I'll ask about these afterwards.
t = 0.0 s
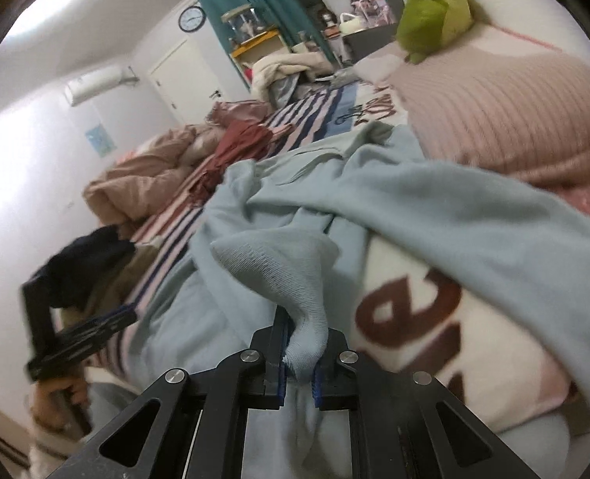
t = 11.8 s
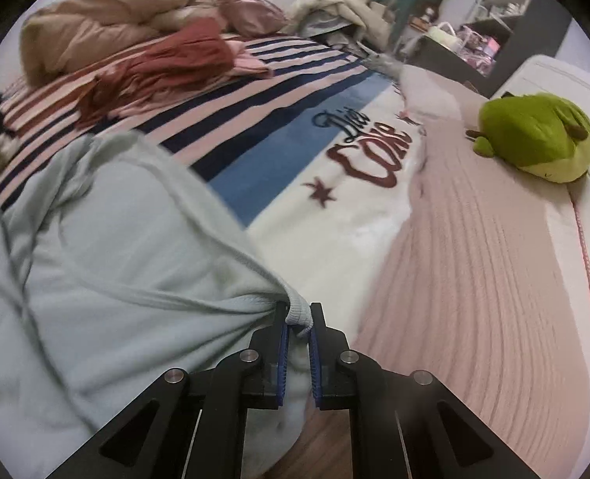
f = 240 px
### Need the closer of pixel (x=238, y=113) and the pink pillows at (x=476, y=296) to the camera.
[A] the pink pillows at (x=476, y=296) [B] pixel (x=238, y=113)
[A] the pink pillows at (x=476, y=296)

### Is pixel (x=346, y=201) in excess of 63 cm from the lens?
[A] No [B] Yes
[A] No

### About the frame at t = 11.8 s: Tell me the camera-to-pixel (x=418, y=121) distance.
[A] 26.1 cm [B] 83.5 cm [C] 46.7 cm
[C] 46.7 cm

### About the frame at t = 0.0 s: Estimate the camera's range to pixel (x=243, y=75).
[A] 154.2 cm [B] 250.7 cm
[B] 250.7 cm

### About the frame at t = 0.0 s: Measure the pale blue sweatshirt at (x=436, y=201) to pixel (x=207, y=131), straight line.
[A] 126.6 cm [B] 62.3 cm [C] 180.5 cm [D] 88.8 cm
[A] 126.6 cm

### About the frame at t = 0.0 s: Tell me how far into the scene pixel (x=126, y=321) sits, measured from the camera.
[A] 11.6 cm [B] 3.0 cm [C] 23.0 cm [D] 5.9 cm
[C] 23.0 cm

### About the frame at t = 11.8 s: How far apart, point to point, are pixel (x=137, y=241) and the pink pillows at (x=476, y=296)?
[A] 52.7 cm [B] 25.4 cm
[B] 25.4 cm

